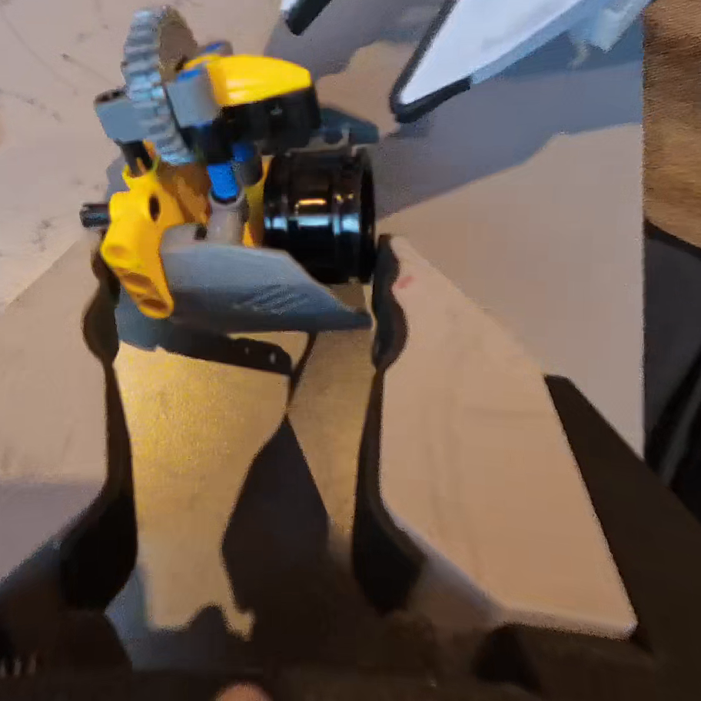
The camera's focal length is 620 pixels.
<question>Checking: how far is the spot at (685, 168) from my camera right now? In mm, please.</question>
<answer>1258 mm</answer>
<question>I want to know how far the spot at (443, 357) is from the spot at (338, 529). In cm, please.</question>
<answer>7.2 cm</answer>
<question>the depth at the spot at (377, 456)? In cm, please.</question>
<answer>8.2 cm</answer>
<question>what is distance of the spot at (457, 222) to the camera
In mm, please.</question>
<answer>188 mm</answer>
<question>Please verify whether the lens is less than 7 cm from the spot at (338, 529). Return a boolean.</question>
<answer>false</answer>
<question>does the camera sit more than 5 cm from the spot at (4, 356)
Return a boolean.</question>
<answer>true</answer>
